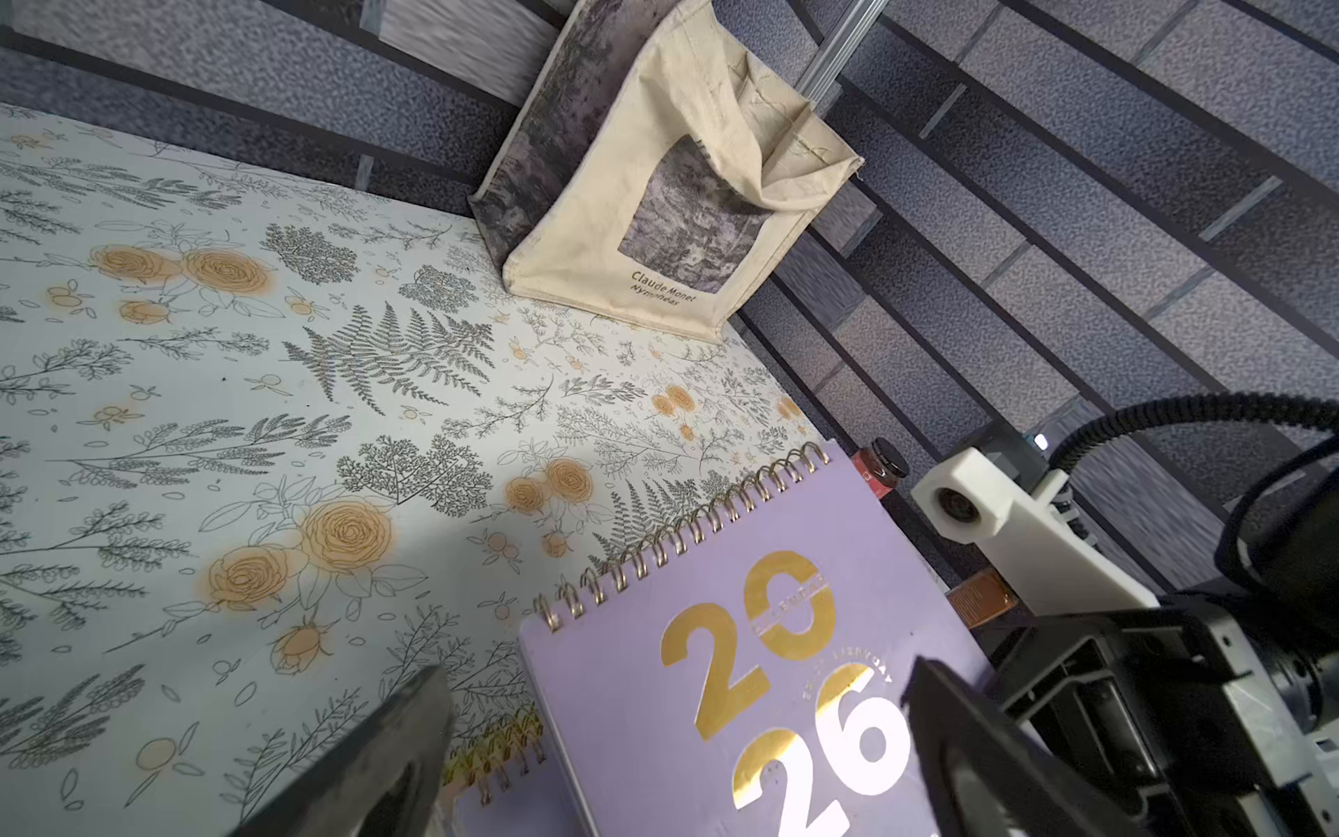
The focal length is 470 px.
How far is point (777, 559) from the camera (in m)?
0.182
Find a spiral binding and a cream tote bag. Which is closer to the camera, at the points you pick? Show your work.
Spiral binding: pixel (788, 466), depth ≈ 20.1 cm
Cream tote bag: pixel (713, 167), depth ≈ 46.7 cm
Comparison: 20.1 < 46.7
Closer: spiral binding
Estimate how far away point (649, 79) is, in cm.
41.1
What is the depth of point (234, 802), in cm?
16.8
